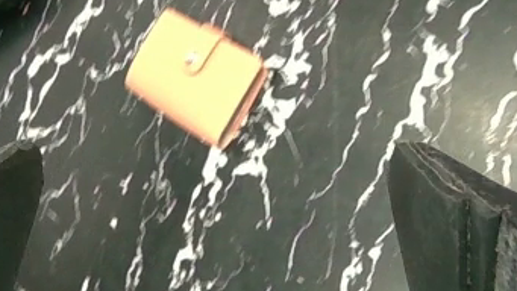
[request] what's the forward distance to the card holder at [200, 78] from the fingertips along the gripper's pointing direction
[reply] About 21.7 centimetres
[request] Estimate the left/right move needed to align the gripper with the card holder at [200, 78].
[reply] Left 2.4 centimetres
